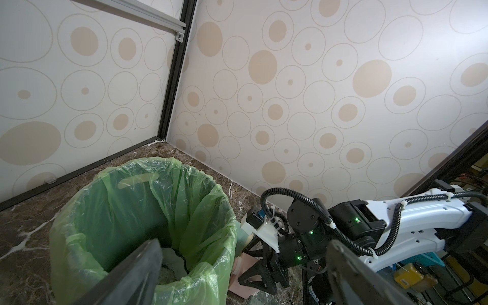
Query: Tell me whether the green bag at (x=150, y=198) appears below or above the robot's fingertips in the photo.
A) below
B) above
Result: B) above
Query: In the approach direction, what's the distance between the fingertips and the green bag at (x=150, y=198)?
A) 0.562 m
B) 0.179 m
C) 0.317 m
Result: B) 0.179 m
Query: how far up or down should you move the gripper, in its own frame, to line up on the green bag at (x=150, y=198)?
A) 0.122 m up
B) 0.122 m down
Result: B) 0.122 m down
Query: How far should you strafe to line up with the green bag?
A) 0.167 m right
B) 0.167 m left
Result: B) 0.167 m left
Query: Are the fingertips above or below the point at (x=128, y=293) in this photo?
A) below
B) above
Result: B) above
